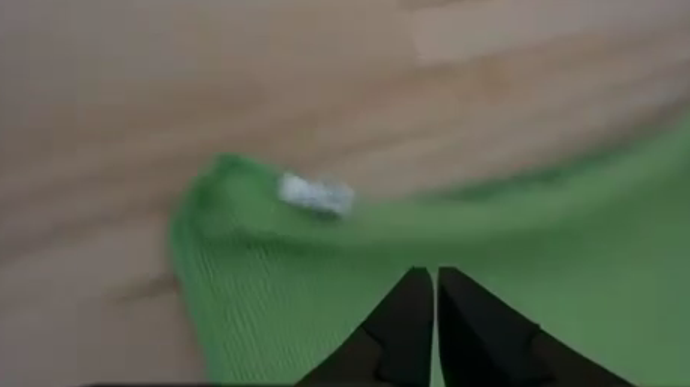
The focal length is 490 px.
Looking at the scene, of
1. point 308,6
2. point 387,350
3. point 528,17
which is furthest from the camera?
point 528,17

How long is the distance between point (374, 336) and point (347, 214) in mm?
109

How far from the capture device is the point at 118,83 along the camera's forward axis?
0.541 feet

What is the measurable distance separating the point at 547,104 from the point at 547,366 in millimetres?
168

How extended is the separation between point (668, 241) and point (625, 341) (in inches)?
2.08

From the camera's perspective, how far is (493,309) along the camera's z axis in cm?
8.0

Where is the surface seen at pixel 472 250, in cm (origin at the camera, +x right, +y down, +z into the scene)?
(5.1, 2.3, 19.1)

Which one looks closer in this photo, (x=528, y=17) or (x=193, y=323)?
(x=193, y=323)

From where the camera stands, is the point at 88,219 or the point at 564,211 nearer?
the point at 88,219

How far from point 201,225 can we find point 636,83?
0.20 meters

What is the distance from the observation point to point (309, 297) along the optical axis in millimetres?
178

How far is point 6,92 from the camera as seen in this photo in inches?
6.20

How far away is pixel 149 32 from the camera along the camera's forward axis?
16.8cm

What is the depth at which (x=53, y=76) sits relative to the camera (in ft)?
0.53

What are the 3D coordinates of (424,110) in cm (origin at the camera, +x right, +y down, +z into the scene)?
(3.1, -3.2, 19.0)

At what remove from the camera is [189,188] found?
0.548 ft

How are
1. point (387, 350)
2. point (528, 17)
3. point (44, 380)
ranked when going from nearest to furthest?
point (387, 350), point (44, 380), point (528, 17)

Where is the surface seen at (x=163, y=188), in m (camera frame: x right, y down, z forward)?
(-0.059, -0.001, 0.167)

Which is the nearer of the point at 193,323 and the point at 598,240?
the point at 193,323

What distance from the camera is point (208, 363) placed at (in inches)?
6.59

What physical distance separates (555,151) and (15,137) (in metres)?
0.20

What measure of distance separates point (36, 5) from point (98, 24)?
0.056 ft

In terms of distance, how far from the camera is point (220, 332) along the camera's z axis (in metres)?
0.17
